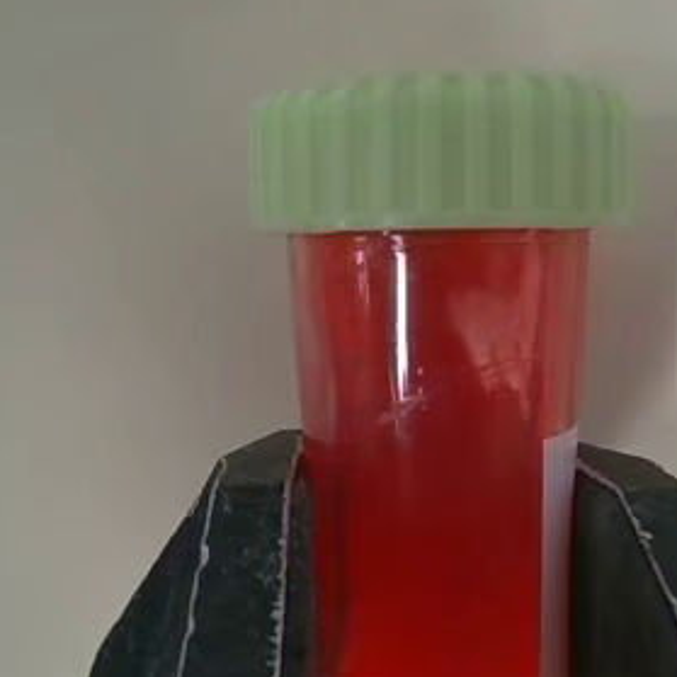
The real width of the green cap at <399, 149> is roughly 1.2 cm.
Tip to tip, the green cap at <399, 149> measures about 3.1 cm.
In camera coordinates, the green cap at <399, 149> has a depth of 7.4 cm.
